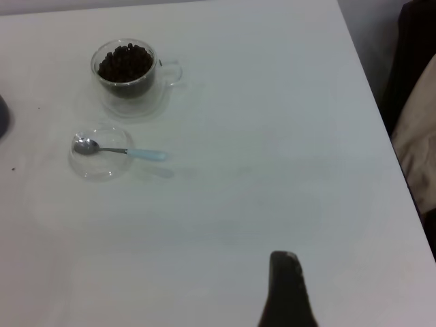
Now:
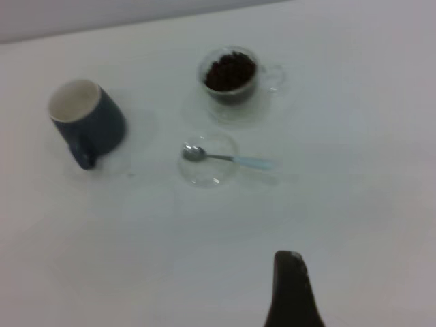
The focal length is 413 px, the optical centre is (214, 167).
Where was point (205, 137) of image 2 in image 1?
[98, 130]
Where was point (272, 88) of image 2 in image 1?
[171, 84]
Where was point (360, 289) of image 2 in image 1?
[248, 275]
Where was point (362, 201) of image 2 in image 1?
[251, 192]
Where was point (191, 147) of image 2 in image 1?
[83, 140]
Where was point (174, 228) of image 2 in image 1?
[61, 224]
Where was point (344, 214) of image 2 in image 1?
[235, 204]
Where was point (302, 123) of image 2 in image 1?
[198, 119]
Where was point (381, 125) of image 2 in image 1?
[269, 123]
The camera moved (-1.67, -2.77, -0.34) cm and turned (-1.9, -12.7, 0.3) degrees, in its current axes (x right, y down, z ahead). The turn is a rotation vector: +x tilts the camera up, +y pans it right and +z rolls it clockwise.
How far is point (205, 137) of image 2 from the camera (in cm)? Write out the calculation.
Same point in image 1: (98, 130)
Lens distortion: small
Corrected for the turn = (98, 130) rotated by (1.9, 12.7, -0.3) degrees = (192, 118)
Disparity in y = 118 − 137 = -19 px
Pixels from centre = 118 − 167 = -49 px
Depth = (focal length × move down − pixels from centre × move ahead) ÷ disparity = (413 × (-2.77) − (-49) × (-0.34)) ÷ (-19) = (-1144.01 − 16.66) ÷ (-19) = -1160.67 ÷ (-19) = 61.1 cm
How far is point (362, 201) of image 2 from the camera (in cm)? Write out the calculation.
Same point in image 1: (251, 192)
Lens distortion: small
Corrected for the turn = (251, 192) rotated by (1.9, 12.7, -0.3) degrees = (347, 179)
Disparity in y = 179 − 201 = -22 px
Pixels from centre = 179 − 167 = 12 px
Depth = (focal length × move down − pixels from centre × move ahead) ÷ disparity = (413 × (-2.77) − 12 × (-0.34)) ÷ (-22) = (-1144.01 − (-4.08)) ÷ (-22) = -1139.93 ÷ (-22) = 51.8 cm
